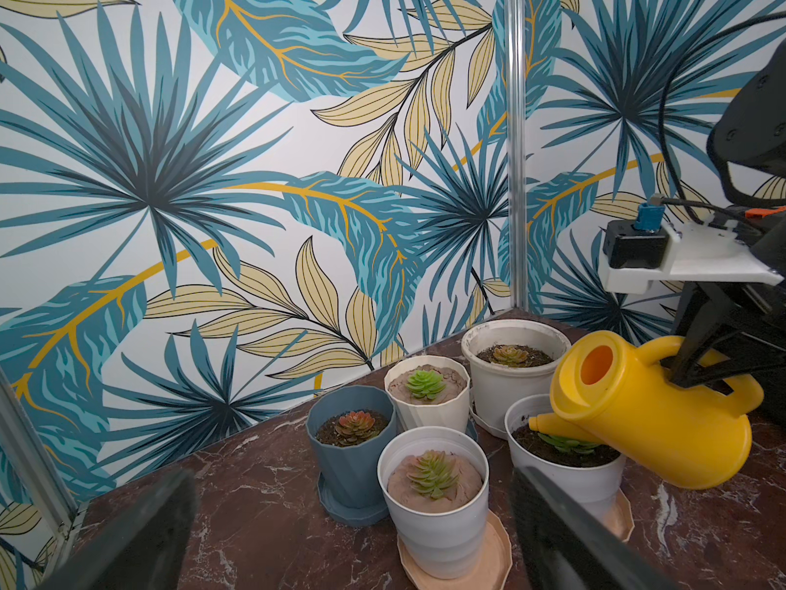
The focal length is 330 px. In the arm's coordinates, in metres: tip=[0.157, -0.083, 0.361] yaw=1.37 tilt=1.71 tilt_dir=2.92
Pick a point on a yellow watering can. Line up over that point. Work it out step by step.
Yellow watering can: pixel (657, 419)
Going straight down, the gripper lands: below the picture
Offset right in the picture ≈ 0.248 m
Offset up in the picture ≈ 0.166 m
Picture right, in the arm's axes = (cos(yaw), sin(yaw)) = (cos(1.37), sin(1.37)) = (0.199, 0.980)
Picture up, in the arm's axes = (-sin(yaw), cos(yaw)) = (-0.980, 0.199)
Move = offset right × picture right + offset up × picture up = 0.248 × (0.199, 0.980) + 0.166 × (-0.980, 0.199) = (-0.113, 0.276) m
New position = tip + move = (0.157, -0.083) + (-0.113, 0.276) = (0.044, 0.193) m
Length of the move = √((-0.113)² + 0.276²) = 0.298 m
Lined up before the move (within 0.02 m)? 0.298 ≥ 0.02, so no
